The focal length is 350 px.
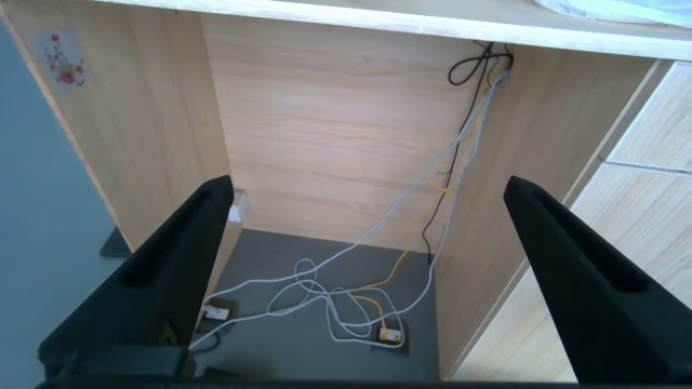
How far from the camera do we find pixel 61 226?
1.340 m

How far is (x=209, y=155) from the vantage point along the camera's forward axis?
3.276ft

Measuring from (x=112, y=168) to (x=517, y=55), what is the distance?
844 millimetres

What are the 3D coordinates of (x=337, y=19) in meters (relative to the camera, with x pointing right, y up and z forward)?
(-0.008, 0.191, 0.376)

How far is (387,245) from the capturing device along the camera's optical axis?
4.263 feet

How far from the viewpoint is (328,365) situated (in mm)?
1038

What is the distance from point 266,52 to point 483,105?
557 mm

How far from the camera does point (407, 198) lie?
3.725 ft

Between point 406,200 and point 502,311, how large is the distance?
1.663 ft

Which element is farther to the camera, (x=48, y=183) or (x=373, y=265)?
(x=48, y=183)

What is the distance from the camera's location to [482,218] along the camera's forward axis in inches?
33.10

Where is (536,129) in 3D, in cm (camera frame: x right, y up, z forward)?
(33.9, 12.8, 63.4)

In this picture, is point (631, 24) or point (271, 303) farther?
point (271, 303)

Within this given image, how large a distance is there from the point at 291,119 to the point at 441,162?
44.4 cm

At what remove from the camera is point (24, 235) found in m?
1.316

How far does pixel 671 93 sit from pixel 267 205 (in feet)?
3.507

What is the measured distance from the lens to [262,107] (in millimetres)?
993

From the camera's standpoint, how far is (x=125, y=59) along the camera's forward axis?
64.8 cm

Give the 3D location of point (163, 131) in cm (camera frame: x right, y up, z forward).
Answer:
(-40.2, 15.4, 78.7)

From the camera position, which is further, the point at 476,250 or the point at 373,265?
the point at 373,265

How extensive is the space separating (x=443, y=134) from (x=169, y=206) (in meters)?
0.730

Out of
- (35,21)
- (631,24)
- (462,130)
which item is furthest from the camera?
(462,130)

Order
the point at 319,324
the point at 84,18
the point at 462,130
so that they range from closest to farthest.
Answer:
the point at 84,18 < the point at 462,130 < the point at 319,324
